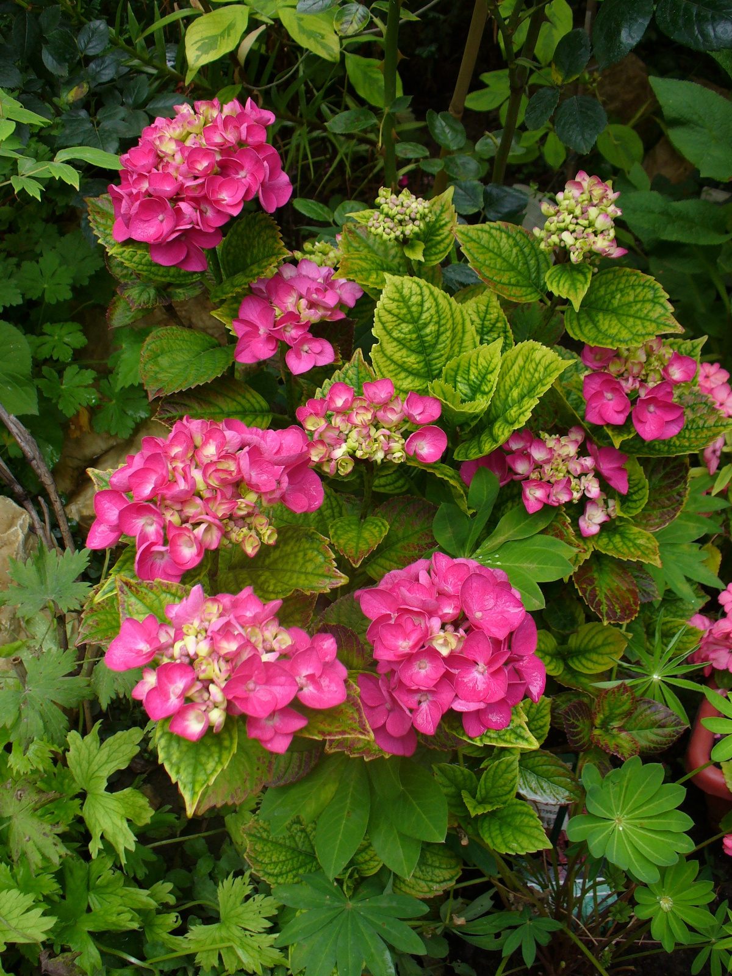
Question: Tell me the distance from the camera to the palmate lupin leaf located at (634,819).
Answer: 59.1 cm

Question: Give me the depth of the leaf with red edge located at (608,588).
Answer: 67.5 cm

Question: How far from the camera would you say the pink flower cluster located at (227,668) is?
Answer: 47.4 cm

